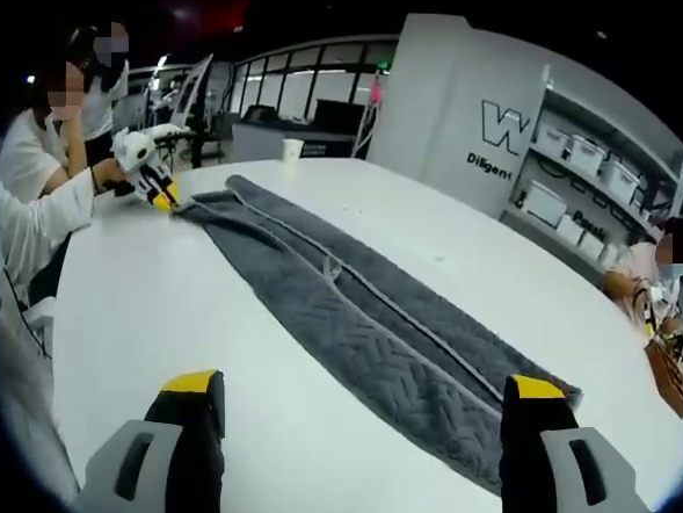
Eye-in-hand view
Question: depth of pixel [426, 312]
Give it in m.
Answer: Depth: 0.28 m.

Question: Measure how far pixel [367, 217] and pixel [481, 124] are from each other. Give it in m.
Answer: The distance is about 2.39 m.

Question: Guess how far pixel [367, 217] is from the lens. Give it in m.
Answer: About 0.53 m from the camera.

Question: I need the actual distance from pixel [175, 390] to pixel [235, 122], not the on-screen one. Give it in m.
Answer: About 3.50 m.

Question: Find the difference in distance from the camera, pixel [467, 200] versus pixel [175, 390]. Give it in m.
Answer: Pixel [467, 200] is 2.28 m farther back.

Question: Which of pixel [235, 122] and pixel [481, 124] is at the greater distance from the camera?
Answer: Looks like pixel [235, 122].

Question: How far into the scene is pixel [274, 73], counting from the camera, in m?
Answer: That's 4.32 m.

